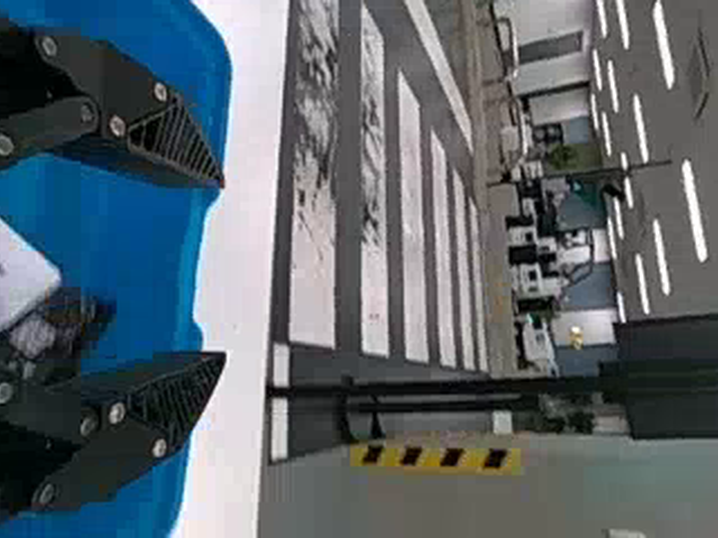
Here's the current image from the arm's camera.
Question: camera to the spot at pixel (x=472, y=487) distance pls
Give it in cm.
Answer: roughly 209.6 cm

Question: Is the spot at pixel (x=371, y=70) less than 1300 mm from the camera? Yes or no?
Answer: no

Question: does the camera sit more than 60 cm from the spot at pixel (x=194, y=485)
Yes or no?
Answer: no

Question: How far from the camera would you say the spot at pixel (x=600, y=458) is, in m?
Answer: roughly 1.911 m

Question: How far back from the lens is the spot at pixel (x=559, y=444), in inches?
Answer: roughly 85.1 in

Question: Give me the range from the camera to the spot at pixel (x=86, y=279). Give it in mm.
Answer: roughly 303 mm

